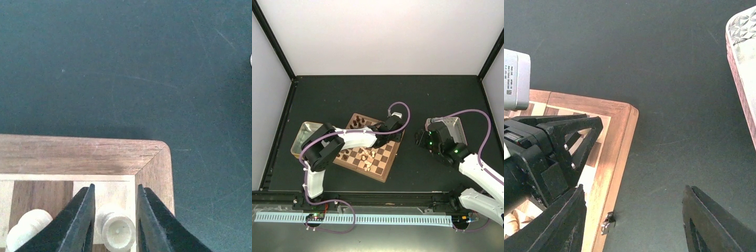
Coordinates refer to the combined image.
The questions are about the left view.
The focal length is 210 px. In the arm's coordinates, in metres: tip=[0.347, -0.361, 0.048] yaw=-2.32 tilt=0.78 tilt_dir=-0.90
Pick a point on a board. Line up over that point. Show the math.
Board: pixel (51, 152)
Where the gripper would land: (113, 198)
Gap right in the picture ≈ -0.033 m
Gap up in the picture ≈ 0.022 m
Picture right, in the arm's axes = (cos(yaw), sin(yaw)) = (cos(-2.32), sin(-2.32)) = (-0.681, -0.732)
Picture up, in the arm's axes = (-sin(yaw), cos(yaw)) = (0.732, -0.681)
Move = gap right · picture right + gap up · picture up = -0.033 · (-0.681, -0.732) + 0.022 · (0.732, -0.681) = (0.039, 0.009) m
Target = tip + move = (0.347, -0.361) + (0.039, 0.009) = (0.386, -0.352) m
Distance to move = √(0.039² + 0.009²) = 0.040 m
Already lined up (within 0.02 m)? 0.040 ≥ 0.02, so no
